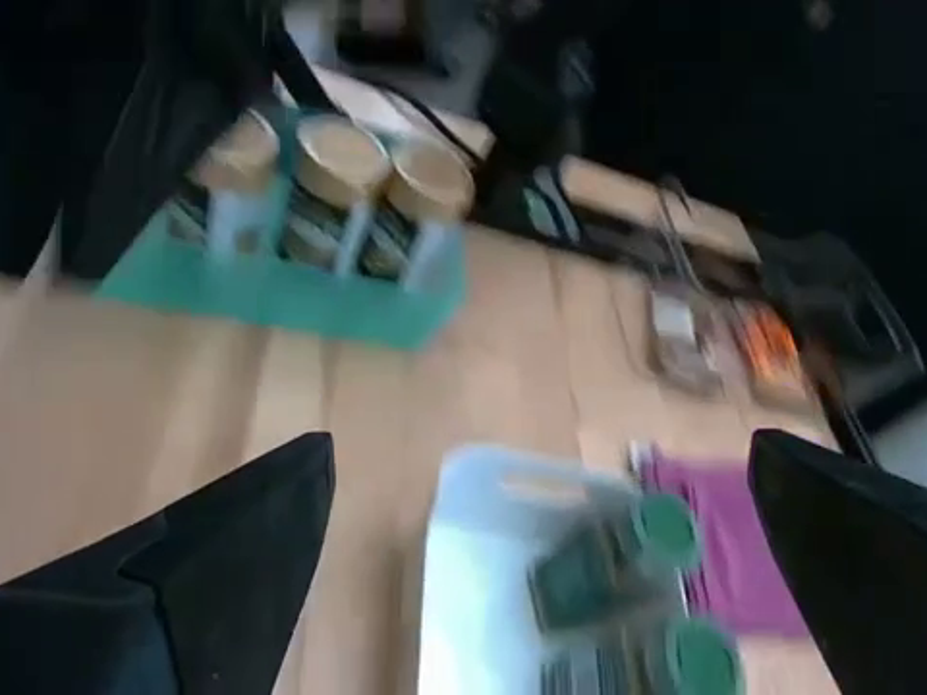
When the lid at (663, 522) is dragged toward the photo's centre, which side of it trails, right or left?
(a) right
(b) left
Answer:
a
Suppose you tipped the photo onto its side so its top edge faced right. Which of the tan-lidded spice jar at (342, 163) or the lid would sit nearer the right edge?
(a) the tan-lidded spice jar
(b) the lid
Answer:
a
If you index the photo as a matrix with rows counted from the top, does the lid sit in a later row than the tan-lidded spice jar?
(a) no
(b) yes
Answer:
b
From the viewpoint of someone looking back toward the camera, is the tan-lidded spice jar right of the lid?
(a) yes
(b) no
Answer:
a
